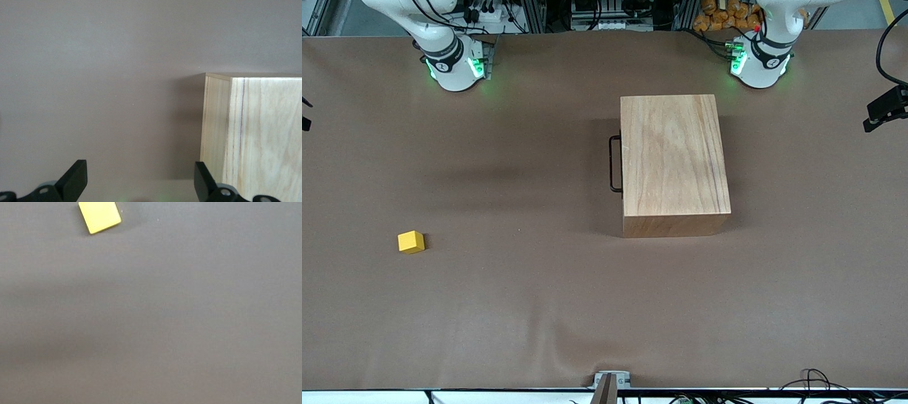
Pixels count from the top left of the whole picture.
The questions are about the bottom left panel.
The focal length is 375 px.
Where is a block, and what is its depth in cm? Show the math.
Position in the image: (98, 212)
Opposite edges: (83, 218), (117, 205)
Apparent size = √((117 - 83)² + (218 - 205)²) = 36 px
True size ≈ 5.4 cm
Depth = focal length · true size / apparent size = 375 · 5.4 / 36 = 56.3 cm
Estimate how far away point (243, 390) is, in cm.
65.4
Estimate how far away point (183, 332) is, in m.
0.633
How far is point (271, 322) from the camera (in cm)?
62.4
